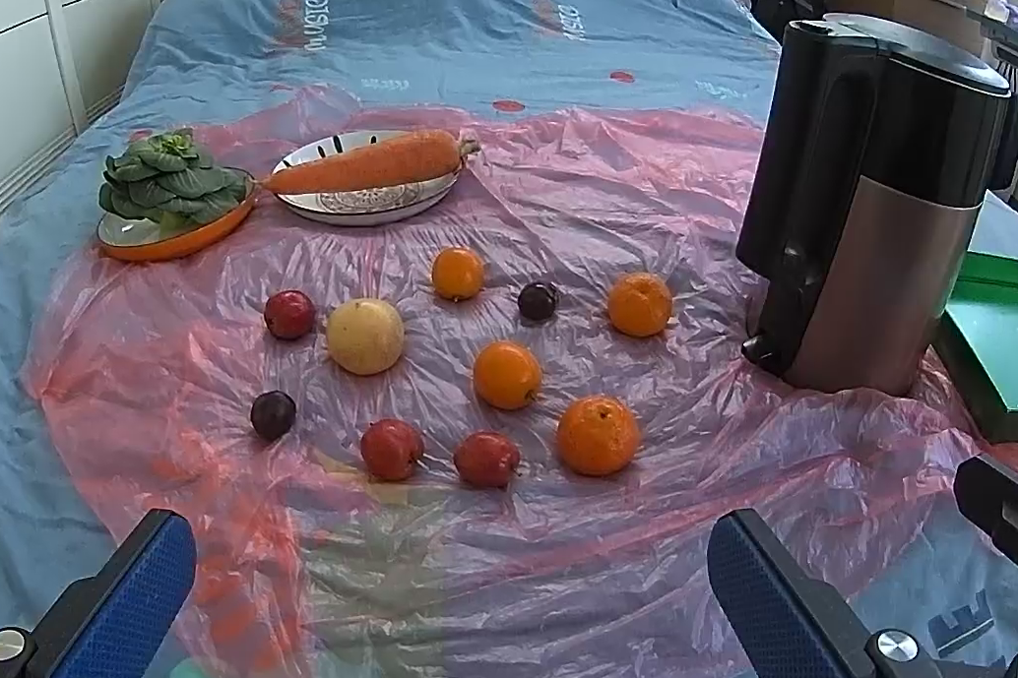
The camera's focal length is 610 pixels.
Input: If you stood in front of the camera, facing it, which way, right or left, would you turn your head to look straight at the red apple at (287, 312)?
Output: Right.
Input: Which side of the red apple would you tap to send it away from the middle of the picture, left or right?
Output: Right.
